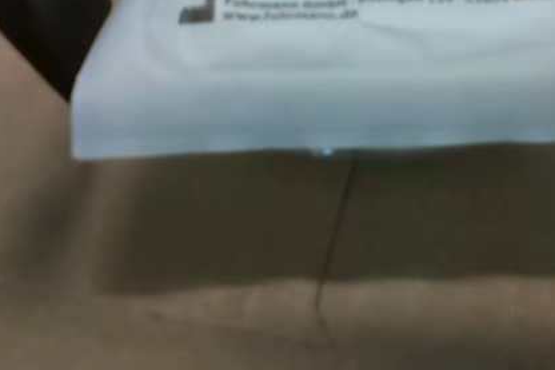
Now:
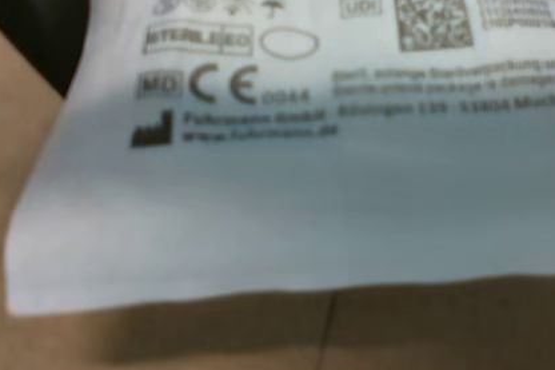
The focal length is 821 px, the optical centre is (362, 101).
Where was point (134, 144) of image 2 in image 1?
[181, 22]
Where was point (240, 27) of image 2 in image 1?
out of view
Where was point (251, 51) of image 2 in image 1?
out of view
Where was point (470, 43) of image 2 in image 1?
out of view
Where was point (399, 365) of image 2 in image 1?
[406, 234]
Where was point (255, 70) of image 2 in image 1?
out of view
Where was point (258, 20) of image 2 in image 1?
out of view
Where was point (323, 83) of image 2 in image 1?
out of view
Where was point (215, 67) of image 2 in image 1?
out of view
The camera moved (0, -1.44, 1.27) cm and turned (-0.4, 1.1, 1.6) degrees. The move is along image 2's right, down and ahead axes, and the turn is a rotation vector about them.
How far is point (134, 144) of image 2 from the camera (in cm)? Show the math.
Same point in image 1: (181, 22)
Lens distortion: small
Corrected for the turn = (181, 22) rotated by (0.4, -1.1, -1.6) degrees = (162, 21)
Parallax in y = 21 − 144 = -123 px
Pixels from centre = 21 − 101 = -80 px
Depth = (focal length × move down − pixels from centre × move ahead) / parallax = (821 × (-1.44) − (-80) × 1.27) / (-123) = (-1182.24 − (-101.6)) / (-123) = -1080.64 / (-123) = 8.8 cm
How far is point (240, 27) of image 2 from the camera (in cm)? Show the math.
Same point in image 1: out of view, so can't triangulate
Estimated depth ≈ 9.6 cm
